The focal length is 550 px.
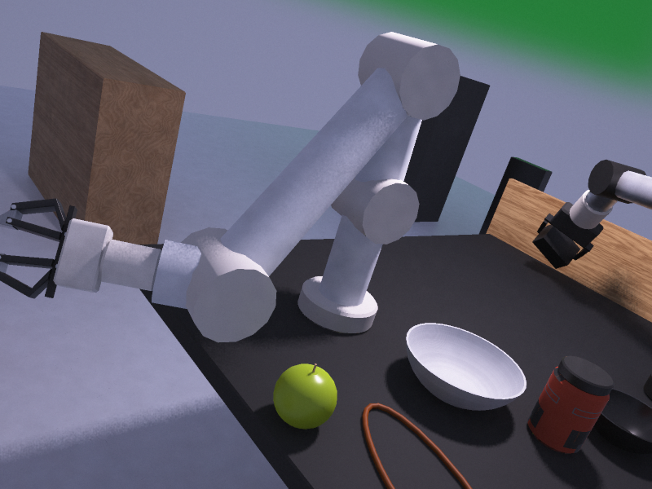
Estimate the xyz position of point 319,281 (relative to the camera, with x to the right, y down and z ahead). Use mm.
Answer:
(-11, 59, 870)

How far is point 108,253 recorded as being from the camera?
0.576 m

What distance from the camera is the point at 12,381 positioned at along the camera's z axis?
1454 millimetres

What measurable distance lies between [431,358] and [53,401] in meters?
1.102

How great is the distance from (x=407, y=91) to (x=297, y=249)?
0.456m

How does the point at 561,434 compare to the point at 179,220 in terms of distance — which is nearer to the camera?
the point at 561,434

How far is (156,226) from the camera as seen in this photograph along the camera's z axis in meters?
2.323

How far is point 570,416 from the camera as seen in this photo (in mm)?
670

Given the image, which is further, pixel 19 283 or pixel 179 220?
pixel 179 220

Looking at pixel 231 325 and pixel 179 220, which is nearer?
pixel 231 325

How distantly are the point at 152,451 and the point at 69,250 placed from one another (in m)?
0.969

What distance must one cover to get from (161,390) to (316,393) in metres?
1.149

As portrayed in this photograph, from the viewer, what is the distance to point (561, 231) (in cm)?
126.7

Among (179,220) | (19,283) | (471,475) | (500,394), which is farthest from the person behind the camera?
(179,220)

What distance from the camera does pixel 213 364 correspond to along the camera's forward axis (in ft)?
2.164

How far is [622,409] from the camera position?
798 mm

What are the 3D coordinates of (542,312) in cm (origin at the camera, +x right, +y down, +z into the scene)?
(44.2, 13.9, 112.1)

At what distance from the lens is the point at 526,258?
1.445m

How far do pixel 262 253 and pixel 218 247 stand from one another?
4.8 centimetres

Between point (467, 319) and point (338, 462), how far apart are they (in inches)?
19.38

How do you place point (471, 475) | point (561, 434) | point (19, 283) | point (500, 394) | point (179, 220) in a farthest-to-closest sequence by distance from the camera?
point (179, 220) → point (500, 394) → point (561, 434) → point (471, 475) → point (19, 283)

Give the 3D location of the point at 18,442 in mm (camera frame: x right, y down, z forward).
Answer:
(-721, 465, 1285)

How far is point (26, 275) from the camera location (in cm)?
192.3
